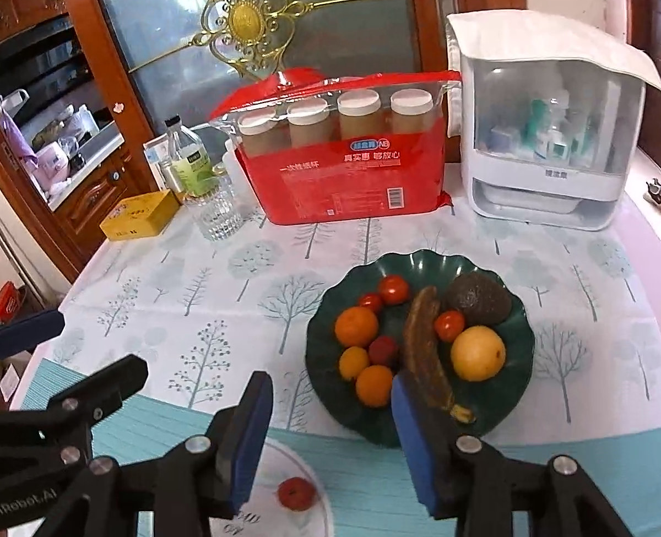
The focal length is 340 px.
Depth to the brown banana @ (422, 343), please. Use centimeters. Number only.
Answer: 30.6
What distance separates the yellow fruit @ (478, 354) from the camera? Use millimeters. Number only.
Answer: 279
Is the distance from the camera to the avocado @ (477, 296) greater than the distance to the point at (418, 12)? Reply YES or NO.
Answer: NO.
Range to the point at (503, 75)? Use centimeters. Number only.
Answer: 31.8
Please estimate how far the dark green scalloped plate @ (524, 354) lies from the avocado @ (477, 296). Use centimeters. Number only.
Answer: 7.7
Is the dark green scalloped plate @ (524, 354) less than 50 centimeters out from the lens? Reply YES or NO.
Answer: YES.
